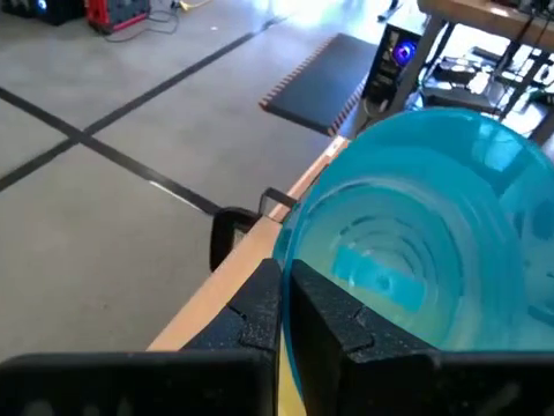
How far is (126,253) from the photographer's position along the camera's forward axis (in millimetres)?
1312

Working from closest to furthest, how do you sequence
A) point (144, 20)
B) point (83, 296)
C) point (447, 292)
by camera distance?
point (447, 292), point (83, 296), point (144, 20)

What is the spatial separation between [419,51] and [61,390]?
2.027 meters

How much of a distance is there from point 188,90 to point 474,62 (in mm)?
2047

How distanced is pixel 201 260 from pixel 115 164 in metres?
0.654

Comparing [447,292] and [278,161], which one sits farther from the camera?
[278,161]

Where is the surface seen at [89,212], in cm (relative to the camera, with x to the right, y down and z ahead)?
(-73.8, 1.6, 141.3)

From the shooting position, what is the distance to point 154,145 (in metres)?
1.776

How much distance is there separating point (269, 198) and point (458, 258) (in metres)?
0.182

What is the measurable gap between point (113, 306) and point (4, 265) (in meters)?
0.418

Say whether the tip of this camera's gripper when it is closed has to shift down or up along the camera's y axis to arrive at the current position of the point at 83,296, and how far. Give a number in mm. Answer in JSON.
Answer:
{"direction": "down", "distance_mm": 268}

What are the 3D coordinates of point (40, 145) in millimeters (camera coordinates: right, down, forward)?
(-1087, -290, 1634)

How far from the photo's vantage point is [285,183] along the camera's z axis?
175.6cm

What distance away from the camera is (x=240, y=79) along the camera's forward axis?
7.874 ft

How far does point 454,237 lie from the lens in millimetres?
168

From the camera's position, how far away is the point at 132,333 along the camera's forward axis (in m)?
1.115

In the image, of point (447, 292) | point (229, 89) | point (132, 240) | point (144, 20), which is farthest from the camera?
point (144, 20)

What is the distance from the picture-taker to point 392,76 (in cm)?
253.3

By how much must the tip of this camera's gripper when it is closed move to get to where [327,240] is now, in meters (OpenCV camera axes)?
(0.018, -0.007, 0.043)

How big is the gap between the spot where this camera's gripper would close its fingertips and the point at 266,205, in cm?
23.0

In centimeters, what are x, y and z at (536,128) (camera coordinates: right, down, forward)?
(102.3, -31.4, 155.2)

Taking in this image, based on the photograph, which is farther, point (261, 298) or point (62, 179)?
point (62, 179)

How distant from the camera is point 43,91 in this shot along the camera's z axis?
6.316 feet

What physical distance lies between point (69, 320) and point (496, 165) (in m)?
1.250

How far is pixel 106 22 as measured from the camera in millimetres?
2427

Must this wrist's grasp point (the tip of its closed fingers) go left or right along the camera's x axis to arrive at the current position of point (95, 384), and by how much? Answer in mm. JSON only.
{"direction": "left", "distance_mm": 19}
